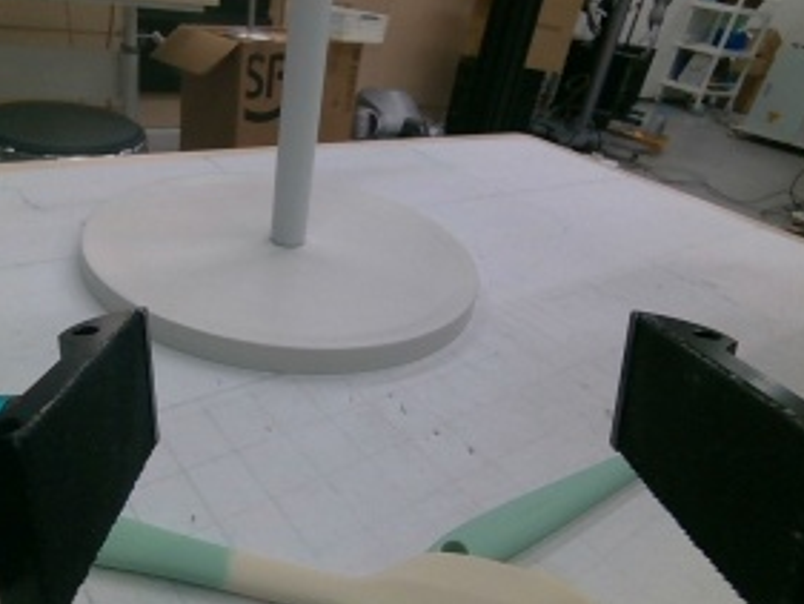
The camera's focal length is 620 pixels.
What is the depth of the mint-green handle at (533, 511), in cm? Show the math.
Actual span ≈ 1.4 cm
Opposite edges: (525, 496), (546, 537)
Apparent span = √((546 − 525)² + (537 − 496)²) = 46 px
Depth = focal length × actual span / apparent span = 620 × 1.4 / 46 = 18.9 cm
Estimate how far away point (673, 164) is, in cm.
323.7
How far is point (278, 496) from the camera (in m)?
0.198
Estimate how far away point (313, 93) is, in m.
0.291
